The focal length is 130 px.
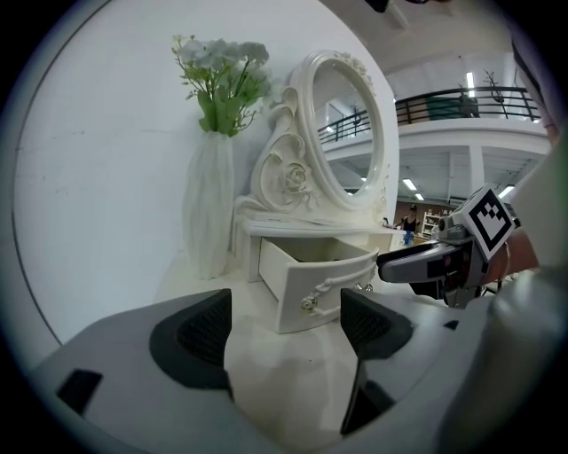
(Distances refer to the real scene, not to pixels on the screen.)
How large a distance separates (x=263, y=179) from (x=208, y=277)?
0.204 meters

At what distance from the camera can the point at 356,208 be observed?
44.7cm

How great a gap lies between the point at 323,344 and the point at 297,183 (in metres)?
0.281

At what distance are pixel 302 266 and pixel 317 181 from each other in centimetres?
29.6

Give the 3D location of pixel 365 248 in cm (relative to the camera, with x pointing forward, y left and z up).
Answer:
(18.6, -12.1, -3.5)

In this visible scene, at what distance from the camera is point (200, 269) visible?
0.165m

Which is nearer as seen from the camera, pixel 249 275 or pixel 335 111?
pixel 249 275

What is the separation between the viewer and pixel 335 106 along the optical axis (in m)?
0.376

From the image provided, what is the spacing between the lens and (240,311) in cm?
13.2

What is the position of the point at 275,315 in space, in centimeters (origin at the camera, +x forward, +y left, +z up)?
(13.5, 1.1, -10.1)

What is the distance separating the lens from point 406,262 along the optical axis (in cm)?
12.0

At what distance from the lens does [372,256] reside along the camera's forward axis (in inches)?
5.68

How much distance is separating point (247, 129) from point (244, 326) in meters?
0.367

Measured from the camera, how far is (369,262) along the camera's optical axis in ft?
0.462

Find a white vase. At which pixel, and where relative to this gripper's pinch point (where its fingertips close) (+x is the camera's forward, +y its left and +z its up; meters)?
[209,214], offset (0.043, 0.103, 0.068)

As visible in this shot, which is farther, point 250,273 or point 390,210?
point 390,210

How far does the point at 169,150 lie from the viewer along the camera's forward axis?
0.202m

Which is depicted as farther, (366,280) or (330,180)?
(330,180)
